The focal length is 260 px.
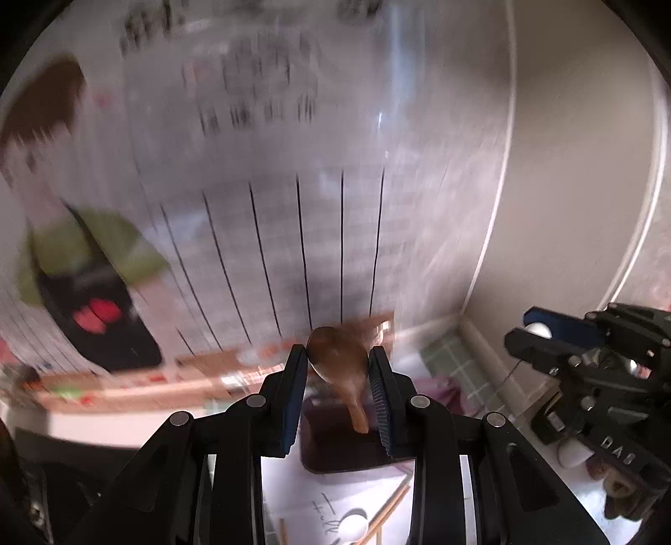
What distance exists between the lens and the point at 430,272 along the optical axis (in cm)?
33.5

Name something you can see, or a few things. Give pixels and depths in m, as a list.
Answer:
- brown wooden spoon (339, 364): 0.114 m

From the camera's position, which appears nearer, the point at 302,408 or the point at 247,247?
the point at 247,247

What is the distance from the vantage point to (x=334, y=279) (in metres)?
0.291

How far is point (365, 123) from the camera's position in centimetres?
19.5

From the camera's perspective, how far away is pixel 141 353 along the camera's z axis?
0.262m

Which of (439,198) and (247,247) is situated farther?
(439,198)

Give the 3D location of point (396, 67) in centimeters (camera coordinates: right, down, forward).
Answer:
(5.3, -19.1, 16.5)

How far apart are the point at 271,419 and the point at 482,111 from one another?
1.088 ft

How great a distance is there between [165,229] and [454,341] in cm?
44.5

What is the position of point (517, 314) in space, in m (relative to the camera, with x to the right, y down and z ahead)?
(0.256, 0.044, 0.300)

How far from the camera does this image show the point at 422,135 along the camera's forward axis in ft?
0.704

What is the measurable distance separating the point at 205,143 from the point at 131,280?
15.8cm

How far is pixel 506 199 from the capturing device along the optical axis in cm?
27.8

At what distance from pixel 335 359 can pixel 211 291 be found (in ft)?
0.618

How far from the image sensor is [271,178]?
0.661 feet

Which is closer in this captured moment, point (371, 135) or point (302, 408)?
point (371, 135)

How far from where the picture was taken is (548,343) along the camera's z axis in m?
0.098
